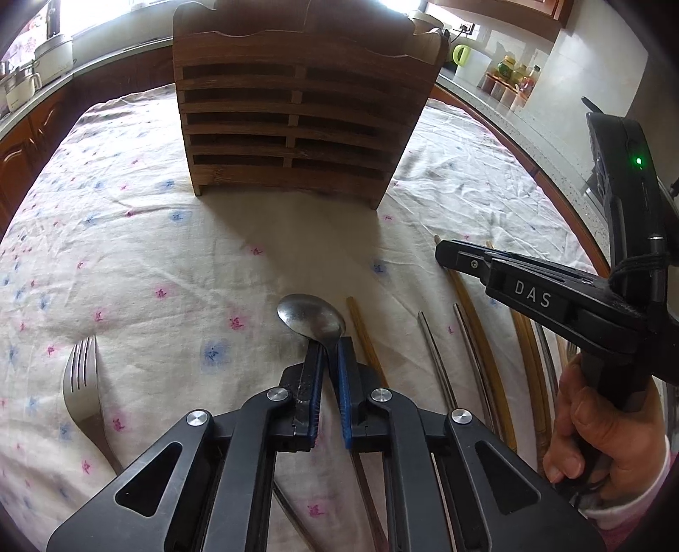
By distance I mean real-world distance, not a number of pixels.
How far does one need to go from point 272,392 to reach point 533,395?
0.179m

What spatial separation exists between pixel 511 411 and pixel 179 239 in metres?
0.239

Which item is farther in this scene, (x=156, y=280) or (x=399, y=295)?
(x=399, y=295)

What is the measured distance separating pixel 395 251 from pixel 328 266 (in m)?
0.050

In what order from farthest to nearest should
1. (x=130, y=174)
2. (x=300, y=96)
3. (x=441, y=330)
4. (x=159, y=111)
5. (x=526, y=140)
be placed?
(x=526, y=140) > (x=159, y=111) > (x=130, y=174) > (x=441, y=330) > (x=300, y=96)

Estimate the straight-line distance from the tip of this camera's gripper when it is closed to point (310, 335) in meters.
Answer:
0.017

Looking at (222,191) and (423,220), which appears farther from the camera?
(423,220)

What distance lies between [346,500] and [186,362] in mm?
100

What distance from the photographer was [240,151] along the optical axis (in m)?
0.144

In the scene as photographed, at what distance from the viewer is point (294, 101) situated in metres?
0.120

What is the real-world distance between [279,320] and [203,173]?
0.369 feet

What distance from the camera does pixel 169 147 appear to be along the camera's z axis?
7.59 inches

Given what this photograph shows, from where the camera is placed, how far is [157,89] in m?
0.272

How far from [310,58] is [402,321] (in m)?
0.152

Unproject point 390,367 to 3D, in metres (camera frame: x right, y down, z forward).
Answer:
(0.033, 0.046, 0.128)

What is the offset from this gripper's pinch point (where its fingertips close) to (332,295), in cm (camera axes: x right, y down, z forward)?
(0.3, -2.6, 1.3)

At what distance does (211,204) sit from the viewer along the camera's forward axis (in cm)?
16.3

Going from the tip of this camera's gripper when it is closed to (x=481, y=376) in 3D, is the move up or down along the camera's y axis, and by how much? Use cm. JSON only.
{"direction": "down", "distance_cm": 2.5}

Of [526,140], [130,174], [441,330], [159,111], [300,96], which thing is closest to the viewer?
[300,96]

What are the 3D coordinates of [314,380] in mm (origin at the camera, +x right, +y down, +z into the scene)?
(-4, 37, 90)

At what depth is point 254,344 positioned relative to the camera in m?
0.121

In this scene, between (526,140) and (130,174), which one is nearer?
(130,174)

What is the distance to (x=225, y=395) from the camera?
10.4 centimetres

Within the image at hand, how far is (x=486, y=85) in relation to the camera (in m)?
0.684

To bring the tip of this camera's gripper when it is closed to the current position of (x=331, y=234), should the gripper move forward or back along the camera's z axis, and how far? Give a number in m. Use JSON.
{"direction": "forward", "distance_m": 0.037}

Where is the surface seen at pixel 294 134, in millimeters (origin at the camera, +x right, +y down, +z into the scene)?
(-19, -86, 138)

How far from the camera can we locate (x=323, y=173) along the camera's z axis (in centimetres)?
16.4
